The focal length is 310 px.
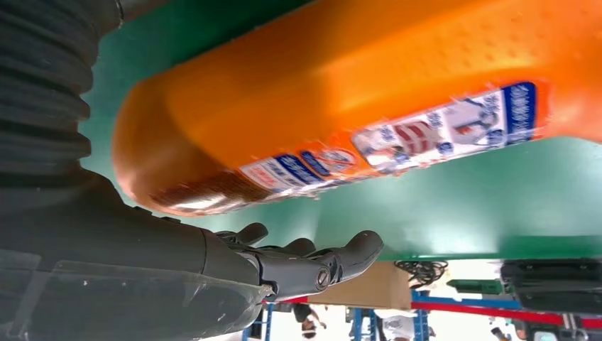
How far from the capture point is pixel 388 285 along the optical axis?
752mm

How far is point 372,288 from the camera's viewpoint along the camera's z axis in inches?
30.32

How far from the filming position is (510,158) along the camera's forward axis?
260mm

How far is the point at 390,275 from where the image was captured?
2.473ft

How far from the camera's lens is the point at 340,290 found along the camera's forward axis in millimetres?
809

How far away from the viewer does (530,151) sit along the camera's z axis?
0.812 feet
